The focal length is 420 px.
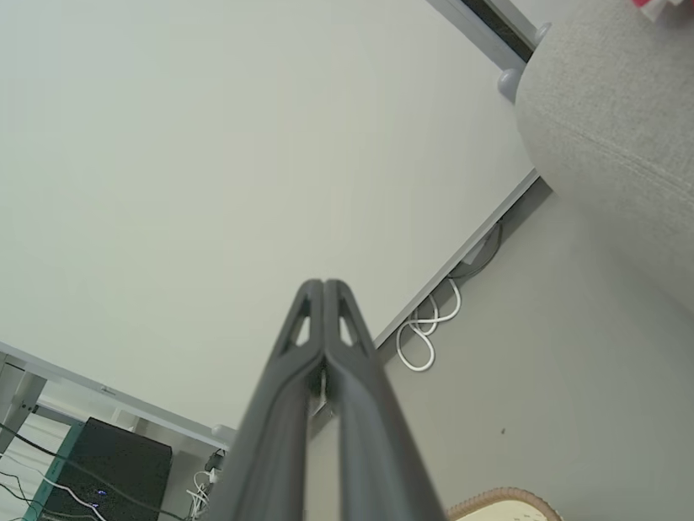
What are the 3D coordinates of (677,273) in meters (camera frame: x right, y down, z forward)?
(0.204, 0.008, 0.257)

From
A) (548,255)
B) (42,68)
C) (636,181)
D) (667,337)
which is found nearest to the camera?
(636,181)

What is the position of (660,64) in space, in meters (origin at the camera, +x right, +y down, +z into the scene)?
(0.188, -0.118, 0.250)

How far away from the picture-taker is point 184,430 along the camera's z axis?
0.974 meters

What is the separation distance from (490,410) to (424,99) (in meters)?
0.511

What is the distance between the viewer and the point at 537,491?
0.534m

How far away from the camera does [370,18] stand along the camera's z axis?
0.607m

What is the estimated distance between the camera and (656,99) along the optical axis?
0.246 metres

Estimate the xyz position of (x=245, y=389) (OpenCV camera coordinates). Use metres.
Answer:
(-0.234, 0.295, 0.927)

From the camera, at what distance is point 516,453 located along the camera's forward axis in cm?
58.7

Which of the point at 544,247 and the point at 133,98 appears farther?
the point at 544,247

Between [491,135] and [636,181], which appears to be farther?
[491,135]

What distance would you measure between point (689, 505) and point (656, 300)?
0.243m

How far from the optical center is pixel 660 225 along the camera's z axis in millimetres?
248

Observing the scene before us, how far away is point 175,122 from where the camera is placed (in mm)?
641

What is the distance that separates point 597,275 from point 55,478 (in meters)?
2.062

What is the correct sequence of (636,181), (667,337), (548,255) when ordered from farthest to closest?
(548,255), (667,337), (636,181)

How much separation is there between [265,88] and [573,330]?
0.590 meters

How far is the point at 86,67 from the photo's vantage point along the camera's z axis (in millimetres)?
590

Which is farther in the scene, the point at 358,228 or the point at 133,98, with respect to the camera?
the point at 358,228

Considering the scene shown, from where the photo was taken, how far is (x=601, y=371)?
554 millimetres

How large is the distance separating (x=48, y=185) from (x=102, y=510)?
161.5cm

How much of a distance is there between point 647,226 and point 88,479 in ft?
7.165
